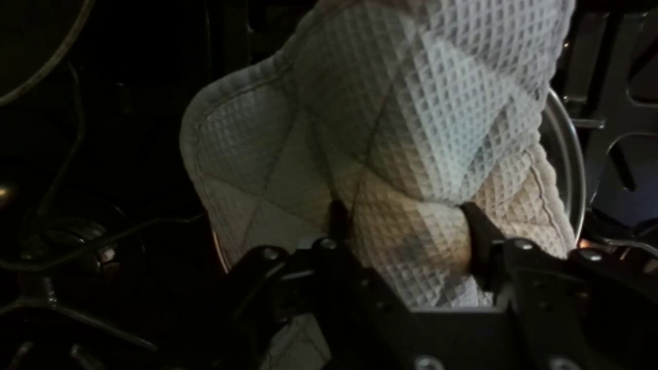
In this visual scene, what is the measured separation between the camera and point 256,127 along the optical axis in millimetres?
157

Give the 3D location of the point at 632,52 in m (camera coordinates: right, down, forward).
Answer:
(0.163, -0.073, 0.204)

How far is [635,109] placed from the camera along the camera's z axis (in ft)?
0.70

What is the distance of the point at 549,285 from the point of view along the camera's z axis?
0.10 meters

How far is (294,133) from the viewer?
6.08 inches

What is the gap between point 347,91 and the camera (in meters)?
0.13

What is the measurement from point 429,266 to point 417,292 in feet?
0.04

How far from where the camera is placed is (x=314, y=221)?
160 mm

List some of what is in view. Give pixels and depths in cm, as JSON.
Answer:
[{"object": "potholder", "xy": [400, 112], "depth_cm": 12.6}]

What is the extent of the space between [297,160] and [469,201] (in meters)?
0.07

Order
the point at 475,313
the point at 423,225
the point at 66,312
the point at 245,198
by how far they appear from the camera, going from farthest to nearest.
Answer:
the point at 66,312, the point at 245,198, the point at 423,225, the point at 475,313

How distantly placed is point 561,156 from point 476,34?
12.9 cm

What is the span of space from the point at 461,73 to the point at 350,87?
0.121ft

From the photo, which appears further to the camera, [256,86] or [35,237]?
[35,237]

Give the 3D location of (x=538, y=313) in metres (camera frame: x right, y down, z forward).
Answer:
(0.047, 0.029, 0.086)

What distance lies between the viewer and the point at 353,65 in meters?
0.13

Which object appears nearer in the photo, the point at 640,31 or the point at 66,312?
the point at 640,31

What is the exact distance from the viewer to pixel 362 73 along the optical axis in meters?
0.13
